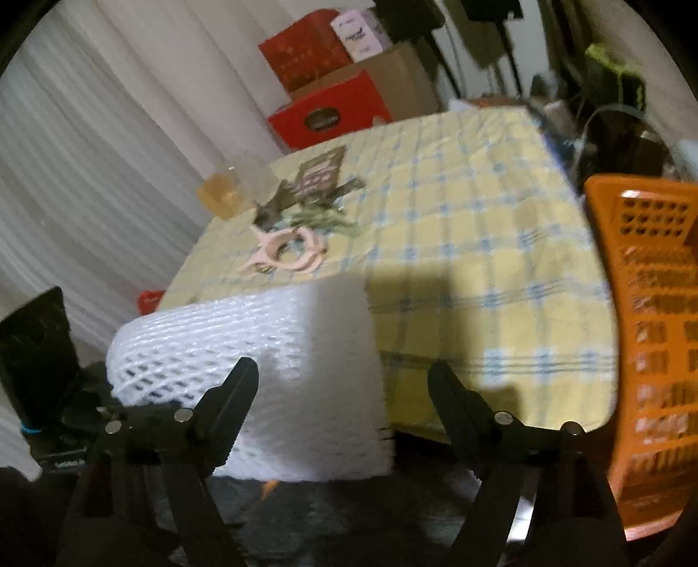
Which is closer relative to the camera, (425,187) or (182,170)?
(425,187)

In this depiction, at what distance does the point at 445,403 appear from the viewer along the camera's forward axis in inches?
3.39

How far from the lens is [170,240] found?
602mm

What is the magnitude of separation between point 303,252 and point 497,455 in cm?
23.2

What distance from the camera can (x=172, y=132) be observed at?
1.416 feet

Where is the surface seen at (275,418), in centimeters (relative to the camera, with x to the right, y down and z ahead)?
(-3.2, 6.3, 11.8)

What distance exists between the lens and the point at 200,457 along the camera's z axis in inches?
2.16

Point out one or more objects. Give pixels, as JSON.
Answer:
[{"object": "orange slotted basket", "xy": [655, 305]}, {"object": "clear box", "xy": [231, 192]}]

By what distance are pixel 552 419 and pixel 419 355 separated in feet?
0.287

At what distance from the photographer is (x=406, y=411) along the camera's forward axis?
0.134 metres

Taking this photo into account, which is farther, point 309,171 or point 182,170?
point 182,170

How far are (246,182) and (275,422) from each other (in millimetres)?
408

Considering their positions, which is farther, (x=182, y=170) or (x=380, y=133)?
(x=182, y=170)

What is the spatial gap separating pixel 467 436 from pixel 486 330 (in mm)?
83

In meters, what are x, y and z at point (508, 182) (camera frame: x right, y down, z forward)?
(0.145, -0.092, 0.187)

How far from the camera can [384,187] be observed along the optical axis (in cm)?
26.5

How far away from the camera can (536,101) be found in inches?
16.59

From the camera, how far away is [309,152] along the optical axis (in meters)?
0.443
